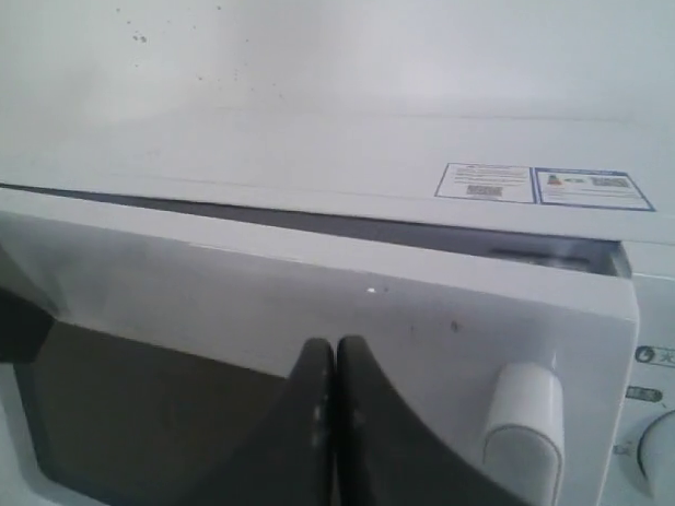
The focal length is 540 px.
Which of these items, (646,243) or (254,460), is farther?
(646,243)

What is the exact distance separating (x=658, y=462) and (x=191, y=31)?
49.4 centimetres

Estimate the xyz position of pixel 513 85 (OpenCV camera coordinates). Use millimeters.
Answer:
(148, -141, 451)

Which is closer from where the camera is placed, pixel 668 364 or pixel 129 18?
pixel 668 364

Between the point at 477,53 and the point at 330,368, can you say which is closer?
the point at 330,368

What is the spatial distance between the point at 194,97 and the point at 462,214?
393 millimetres

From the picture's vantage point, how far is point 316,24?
472mm

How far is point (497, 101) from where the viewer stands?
0.459 m

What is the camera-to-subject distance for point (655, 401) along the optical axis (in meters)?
0.193

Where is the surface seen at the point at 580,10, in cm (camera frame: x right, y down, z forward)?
(18.7, -18.8, 41.3)

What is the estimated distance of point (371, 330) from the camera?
0.178m

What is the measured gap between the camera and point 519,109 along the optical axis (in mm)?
458

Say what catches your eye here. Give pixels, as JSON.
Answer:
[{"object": "handle", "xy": [523, 431]}]

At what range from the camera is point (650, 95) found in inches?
16.89

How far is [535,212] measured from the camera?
0.233 meters

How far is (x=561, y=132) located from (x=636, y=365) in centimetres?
25.5

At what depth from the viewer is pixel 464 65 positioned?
453 millimetres

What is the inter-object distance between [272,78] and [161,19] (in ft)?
0.405
